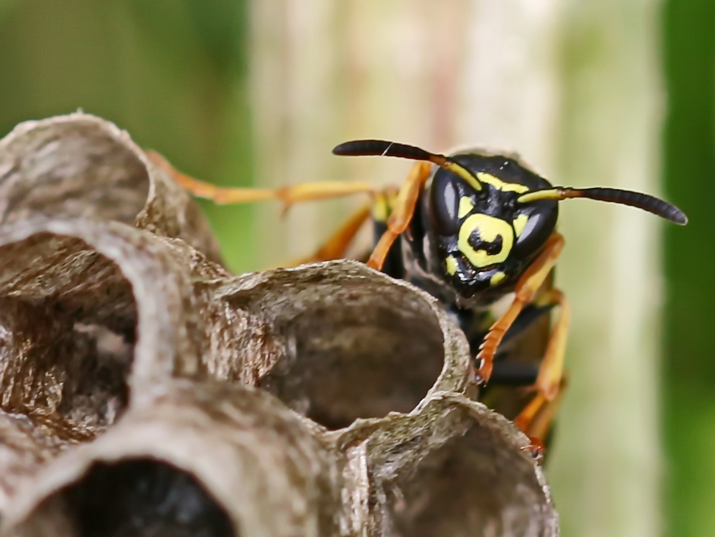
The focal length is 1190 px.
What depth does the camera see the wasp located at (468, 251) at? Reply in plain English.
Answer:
Maybe 30 mm.
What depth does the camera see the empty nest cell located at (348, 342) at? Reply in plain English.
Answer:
Maybe 31 mm.
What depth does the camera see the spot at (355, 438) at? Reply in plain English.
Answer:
Maybe 26 mm.
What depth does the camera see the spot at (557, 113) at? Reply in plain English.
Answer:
Maybe 38 mm.
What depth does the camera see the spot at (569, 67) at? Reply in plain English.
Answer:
Maybe 38 mm.
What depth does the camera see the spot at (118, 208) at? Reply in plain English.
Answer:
Maybe 32 mm.
